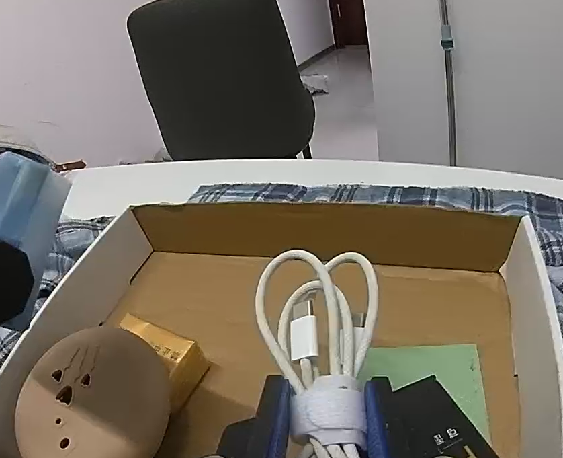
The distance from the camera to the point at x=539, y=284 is 0.146 meters.
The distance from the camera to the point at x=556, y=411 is 0.104 meters.
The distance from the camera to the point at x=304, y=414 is 0.105 meters.
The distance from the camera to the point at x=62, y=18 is 1.481 meters.
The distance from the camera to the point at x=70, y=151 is 1.696 meters.
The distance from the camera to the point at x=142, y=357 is 0.163 meters.
